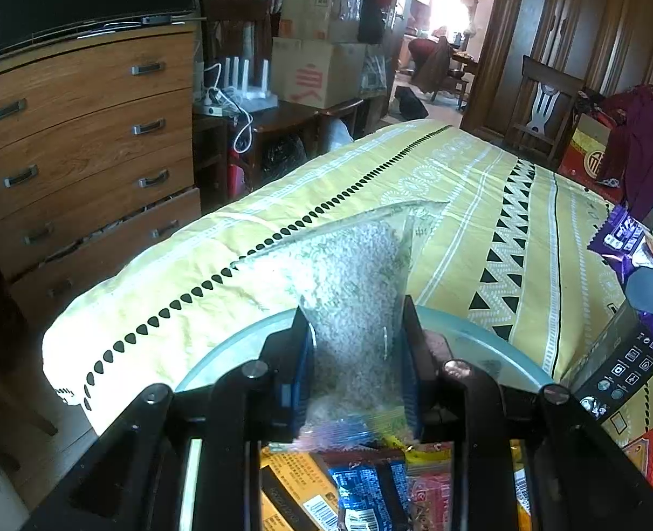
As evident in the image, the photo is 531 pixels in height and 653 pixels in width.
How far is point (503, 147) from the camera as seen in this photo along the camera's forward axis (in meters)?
1.617

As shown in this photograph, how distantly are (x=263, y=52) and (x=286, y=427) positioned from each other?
5.310ft

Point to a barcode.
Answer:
(361,528)

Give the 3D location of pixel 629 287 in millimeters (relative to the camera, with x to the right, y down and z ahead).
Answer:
(119, 14, 90)

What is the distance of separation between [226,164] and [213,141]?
0.110m

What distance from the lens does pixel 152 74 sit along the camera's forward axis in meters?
0.724

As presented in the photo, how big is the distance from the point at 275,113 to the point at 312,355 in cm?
136.2

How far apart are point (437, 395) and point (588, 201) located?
4.115 feet

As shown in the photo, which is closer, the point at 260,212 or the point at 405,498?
the point at 405,498

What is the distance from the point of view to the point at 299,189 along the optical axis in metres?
0.612

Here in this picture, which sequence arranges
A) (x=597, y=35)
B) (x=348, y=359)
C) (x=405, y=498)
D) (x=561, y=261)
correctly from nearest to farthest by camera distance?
(x=348, y=359) < (x=405, y=498) < (x=561, y=261) < (x=597, y=35)

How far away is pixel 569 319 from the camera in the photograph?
1.546 feet

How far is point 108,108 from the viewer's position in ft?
2.205

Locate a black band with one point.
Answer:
(292, 504)

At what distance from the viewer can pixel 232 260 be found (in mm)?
451

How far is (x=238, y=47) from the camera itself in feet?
4.002

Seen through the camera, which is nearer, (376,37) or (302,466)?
(302,466)

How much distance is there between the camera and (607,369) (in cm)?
27.0

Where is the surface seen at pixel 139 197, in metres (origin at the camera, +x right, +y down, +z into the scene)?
(-0.597, -0.198, 0.917)
